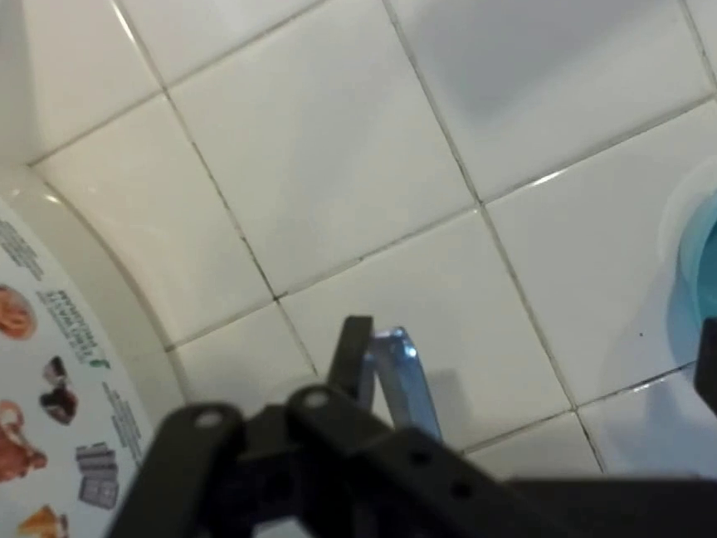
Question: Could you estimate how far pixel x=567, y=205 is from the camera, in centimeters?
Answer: Around 26.9 centimeters

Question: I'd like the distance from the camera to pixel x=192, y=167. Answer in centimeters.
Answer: Around 30.4 centimeters

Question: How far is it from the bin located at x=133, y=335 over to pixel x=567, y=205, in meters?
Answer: Around 0.209 meters

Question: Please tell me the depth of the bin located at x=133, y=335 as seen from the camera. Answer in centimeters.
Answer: Around 29.5 centimeters

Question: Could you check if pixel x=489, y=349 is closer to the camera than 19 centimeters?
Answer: No

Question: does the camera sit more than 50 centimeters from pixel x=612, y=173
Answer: No

